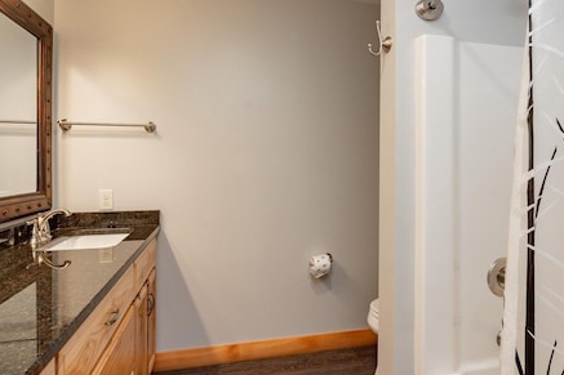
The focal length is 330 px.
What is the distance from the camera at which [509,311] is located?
0.71 meters

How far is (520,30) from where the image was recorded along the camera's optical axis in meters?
1.50

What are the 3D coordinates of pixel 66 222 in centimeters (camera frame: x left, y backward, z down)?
(122, -200, 19)

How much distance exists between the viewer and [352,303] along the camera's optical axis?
234cm

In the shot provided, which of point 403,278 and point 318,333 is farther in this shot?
point 318,333

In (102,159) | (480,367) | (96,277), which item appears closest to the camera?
(96,277)

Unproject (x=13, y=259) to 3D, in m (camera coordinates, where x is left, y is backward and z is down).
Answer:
(1.06, -1.40, 0.28)

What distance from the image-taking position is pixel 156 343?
215 cm

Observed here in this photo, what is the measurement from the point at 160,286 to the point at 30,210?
808 millimetres

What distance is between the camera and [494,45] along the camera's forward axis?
139 centimetres

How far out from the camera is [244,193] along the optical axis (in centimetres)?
220

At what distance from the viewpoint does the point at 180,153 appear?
6.96ft

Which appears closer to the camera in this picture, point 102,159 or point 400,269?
point 400,269

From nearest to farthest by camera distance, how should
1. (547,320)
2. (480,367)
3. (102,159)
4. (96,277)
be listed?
(547,320), (96,277), (480,367), (102,159)

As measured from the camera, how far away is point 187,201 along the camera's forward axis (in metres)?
2.14

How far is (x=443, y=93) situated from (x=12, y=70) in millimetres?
1966

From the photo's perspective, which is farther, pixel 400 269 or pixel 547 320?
pixel 400 269

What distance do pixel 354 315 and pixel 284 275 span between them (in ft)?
1.91

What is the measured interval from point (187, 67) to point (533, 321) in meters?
2.07

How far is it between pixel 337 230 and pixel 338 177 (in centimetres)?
37

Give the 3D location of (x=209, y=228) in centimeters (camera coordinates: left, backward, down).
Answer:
(45, -217, 26)

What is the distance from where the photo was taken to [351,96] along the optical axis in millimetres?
2274

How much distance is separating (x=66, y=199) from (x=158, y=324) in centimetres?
93
